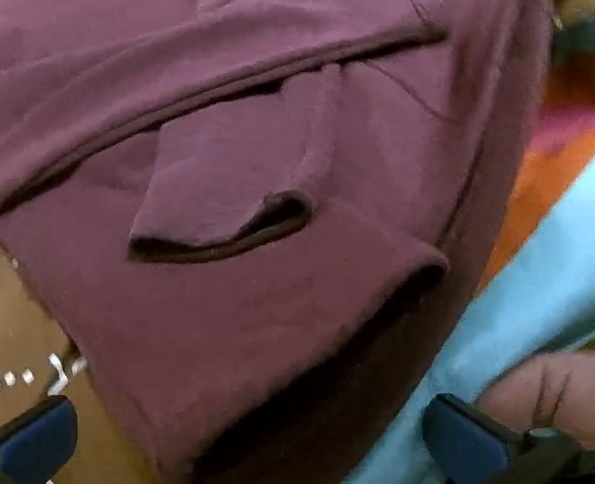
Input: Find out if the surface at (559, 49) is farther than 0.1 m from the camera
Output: yes
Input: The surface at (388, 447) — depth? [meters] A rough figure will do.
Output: about 0.14 m
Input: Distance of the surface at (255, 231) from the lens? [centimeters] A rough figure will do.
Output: about 20 cm
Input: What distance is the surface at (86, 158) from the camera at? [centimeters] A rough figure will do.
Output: about 25 cm
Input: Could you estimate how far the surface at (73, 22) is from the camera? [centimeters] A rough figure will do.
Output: about 32 cm
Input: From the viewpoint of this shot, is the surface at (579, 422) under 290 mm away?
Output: yes
